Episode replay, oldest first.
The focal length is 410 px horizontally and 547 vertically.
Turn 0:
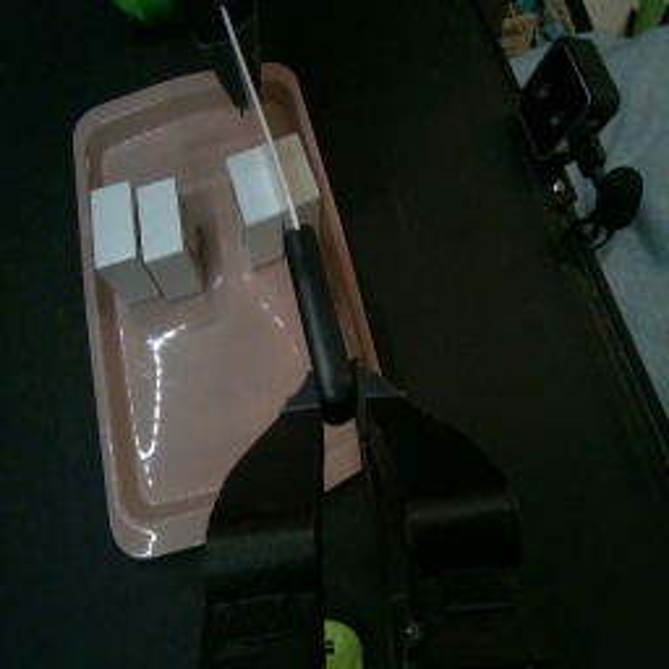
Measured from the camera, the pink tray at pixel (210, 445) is 22 cm away.
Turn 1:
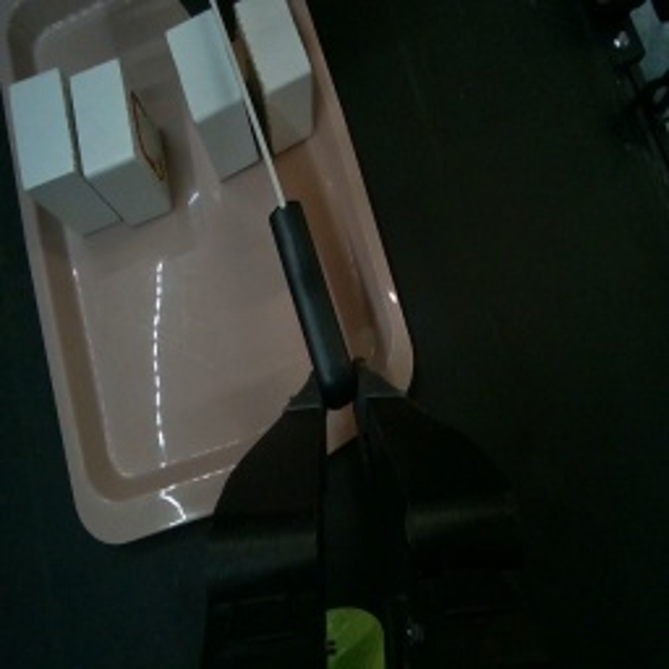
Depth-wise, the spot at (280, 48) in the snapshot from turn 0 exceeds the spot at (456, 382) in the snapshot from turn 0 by 6 cm.
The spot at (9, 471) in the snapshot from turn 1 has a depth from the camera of 18 cm.
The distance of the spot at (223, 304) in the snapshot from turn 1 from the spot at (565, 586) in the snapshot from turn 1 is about 18 cm.
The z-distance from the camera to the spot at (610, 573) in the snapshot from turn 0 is 22 cm.
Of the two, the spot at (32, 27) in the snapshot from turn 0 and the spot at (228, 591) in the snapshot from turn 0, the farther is the spot at (32, 27) in the snapshot from turn 0.
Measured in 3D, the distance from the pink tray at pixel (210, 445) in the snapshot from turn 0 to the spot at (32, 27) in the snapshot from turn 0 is 27 cm.
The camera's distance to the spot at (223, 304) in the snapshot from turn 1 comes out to 19 cm.
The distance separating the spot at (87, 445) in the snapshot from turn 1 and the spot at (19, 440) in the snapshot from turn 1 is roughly 4 cm.
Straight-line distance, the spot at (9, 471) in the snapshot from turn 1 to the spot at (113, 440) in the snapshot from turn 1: 5 cm.
